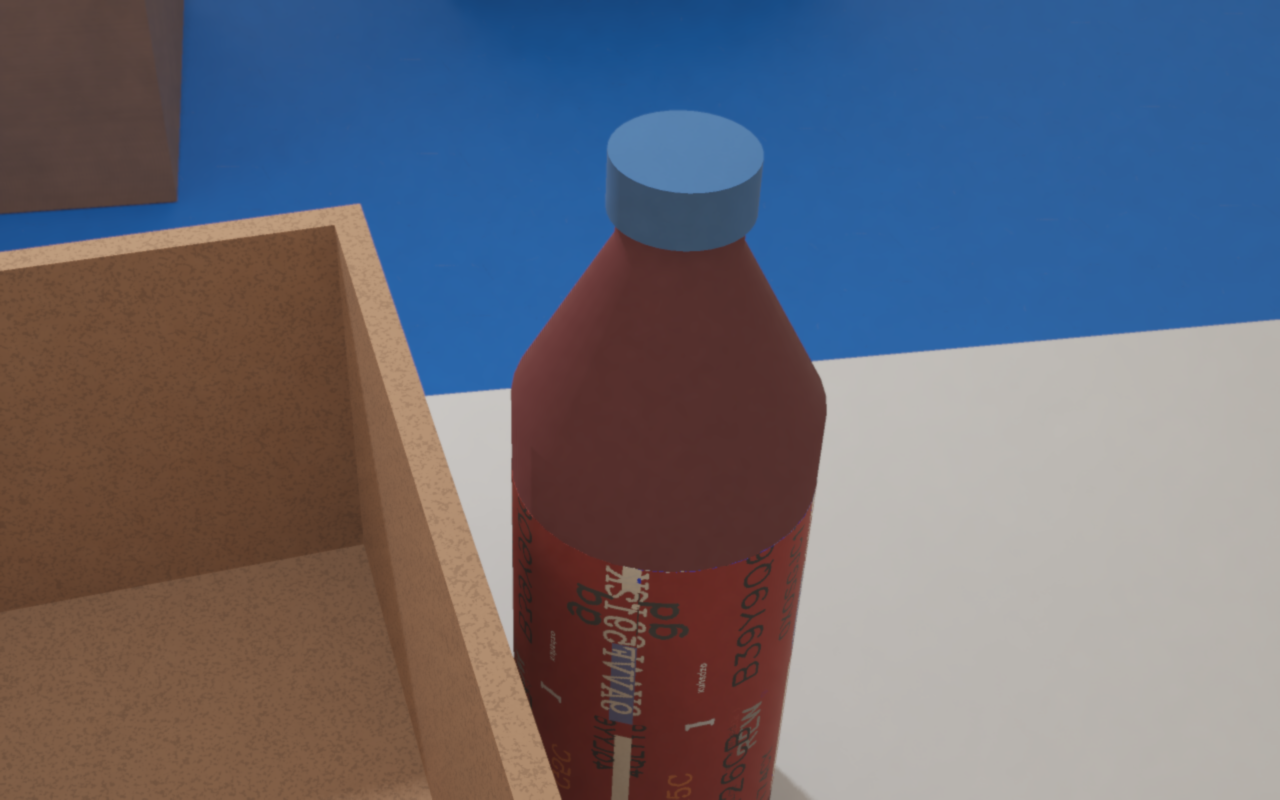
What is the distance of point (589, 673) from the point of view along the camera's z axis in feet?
1.217

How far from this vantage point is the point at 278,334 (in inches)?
17.78

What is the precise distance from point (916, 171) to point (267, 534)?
1.491 m

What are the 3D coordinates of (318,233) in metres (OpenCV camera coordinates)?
(-0.084, -0.043, 0.435)

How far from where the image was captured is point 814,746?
46.2 centimetres

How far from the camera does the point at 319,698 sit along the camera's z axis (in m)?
0.464

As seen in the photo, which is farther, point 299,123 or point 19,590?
point 299,123

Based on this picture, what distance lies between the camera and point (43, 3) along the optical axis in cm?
161.3

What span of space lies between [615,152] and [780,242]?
1468mm

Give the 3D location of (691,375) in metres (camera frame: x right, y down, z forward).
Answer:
(0.010, -0.005, 0.327)

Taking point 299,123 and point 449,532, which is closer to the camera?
point 449,532

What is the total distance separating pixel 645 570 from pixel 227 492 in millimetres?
181

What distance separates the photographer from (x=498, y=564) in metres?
0.510

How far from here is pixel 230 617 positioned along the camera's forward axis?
0.485 metres

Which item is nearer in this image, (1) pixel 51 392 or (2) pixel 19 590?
(1) pixel 51 392

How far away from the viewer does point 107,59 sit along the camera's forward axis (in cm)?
166.2

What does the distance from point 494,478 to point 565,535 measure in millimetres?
193
